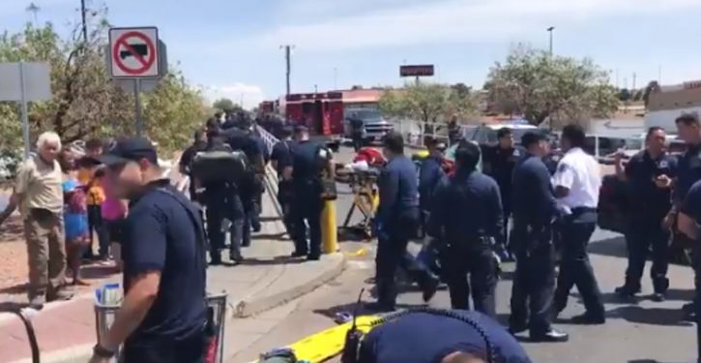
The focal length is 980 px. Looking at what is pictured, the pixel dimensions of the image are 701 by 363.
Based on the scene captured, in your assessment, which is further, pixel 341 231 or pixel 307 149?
pixel 341 231

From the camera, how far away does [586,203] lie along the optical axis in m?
8.39

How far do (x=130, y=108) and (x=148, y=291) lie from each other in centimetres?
1361

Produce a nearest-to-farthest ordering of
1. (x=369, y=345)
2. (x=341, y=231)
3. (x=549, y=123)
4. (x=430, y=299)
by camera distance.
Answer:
1. (x=369, y=345)
2. (x=430, y=299)
3. (x=341, y=231)
4. (x=549, y=123)

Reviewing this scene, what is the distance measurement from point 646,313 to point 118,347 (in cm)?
638

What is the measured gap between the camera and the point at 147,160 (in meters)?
4.11

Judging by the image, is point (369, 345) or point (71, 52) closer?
point (369, 345)

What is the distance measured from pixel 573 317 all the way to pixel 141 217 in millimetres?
5949

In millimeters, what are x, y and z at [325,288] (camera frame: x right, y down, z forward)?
(-277, 1184, 10797)

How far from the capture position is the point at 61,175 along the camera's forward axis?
9.27 m

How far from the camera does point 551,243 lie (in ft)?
26.3

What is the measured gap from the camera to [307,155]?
449 inches

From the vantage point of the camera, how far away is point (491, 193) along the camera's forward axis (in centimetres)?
737

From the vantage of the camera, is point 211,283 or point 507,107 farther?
point 507,107

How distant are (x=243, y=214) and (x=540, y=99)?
139 feet

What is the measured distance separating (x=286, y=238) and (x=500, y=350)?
1184 cm

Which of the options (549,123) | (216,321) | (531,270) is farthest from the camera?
(549,123)

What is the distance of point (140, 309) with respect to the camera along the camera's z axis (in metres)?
3.85

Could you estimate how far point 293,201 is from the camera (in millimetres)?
11586

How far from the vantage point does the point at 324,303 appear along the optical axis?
1004cm

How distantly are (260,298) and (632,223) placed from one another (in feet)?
12.3

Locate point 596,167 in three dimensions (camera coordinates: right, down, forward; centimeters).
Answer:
(217, -12, 865)

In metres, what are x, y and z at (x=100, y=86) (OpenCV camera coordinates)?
(-4.07, -1.54, 15.91)
